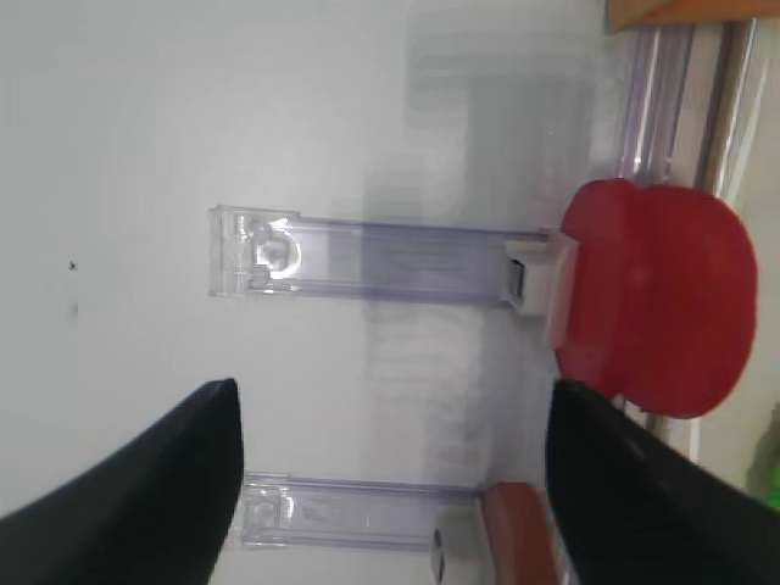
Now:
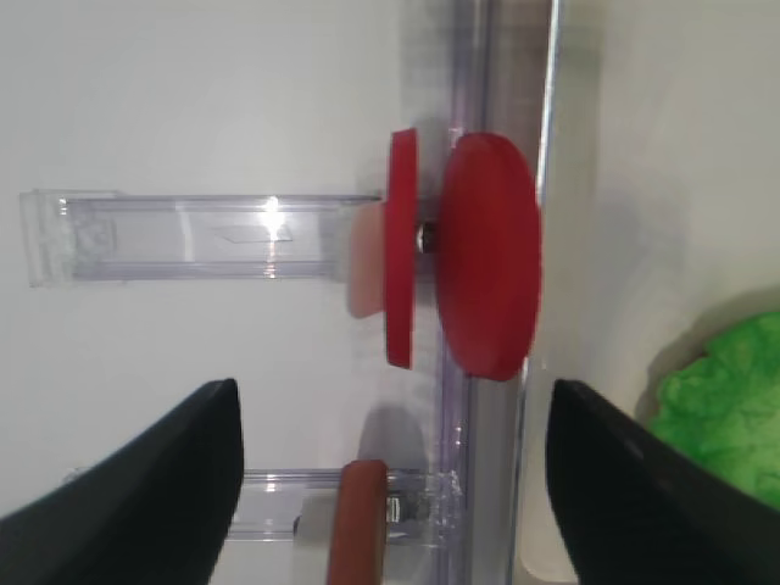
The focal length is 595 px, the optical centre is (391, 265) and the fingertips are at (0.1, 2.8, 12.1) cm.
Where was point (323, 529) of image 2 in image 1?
[469, 545]
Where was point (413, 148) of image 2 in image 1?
[630, 197]
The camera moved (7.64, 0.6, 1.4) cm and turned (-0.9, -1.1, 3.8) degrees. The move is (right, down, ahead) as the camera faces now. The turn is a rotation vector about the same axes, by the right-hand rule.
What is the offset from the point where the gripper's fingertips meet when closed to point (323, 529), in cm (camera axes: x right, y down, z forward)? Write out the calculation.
In image 1: (469, 545)
Lens distortion: small
With the camera's turn undone = (469, 545) rotated by (0.9, 1.1, -3.8) degrees = (498, 528)
Shift in x = 498 - 323 = 175 px
Pixels from centre = 498 - 391 = 107 px
Depth = (focal length * move right - pixels from centre * move ahead) / shift = (595 * 7.64 - 107 * 1.4) / 175 = (4545.8 - 149.8) / 175 = 4396 / 175 = 25.1 cm
Right of the camera ~ -2.8 cm
Down from the camera ~ 11.0 cm
From the fingertips = (right, down, depth) - fingertips = (-2.8, 11.0, 25.1) - (0.1, 2.8, 12.1) = (-2.9, 8.2, 13.0) cm
Between the fingers? no
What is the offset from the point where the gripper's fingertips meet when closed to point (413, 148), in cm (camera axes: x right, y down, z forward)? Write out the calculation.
In image 1: (630, 197)
Lens distortion: small
With the camera's turn undone = (630, 197) rotated by (0.9, 1.1, -3.8) degrees = (638, 171)
Shift in x = 638 - 413 = 225 px
Pixels from centre = 638 - 391 = 247 px
Depth = (focal length * move right - pixels from centre * move ahead) / shift = (595 * 7.64 - 247 * 1.4) / 225 = (4545.8 - 345.8) / 225 = 4200 / 225 = 18.7 cm
Right of the camera = (x - centre x) * depth / focal length = (413 - 391) * 18.7 / 595 = 0.7 cm
Down from the camera = (y - centre y) * depth / focal length = (148 - 265) * 18.7 / 595 = -3.7 cm
From the fingertips = (right, down, depth) - fingertips = (0.7, -3.7, 18.7) - (0.1, 2.8, 12.1) = (0.6, -6.5, 6.6) cm
Between the fingers? no
